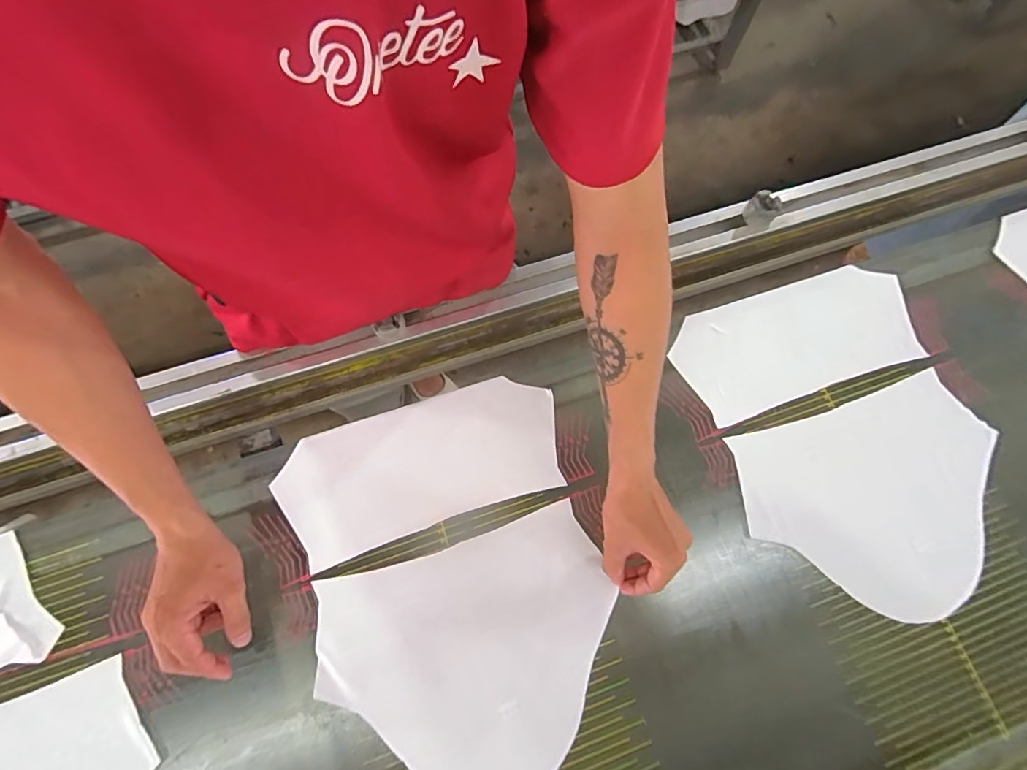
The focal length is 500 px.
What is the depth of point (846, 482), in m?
0.579
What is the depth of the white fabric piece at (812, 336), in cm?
65.0
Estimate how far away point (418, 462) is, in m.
0.584
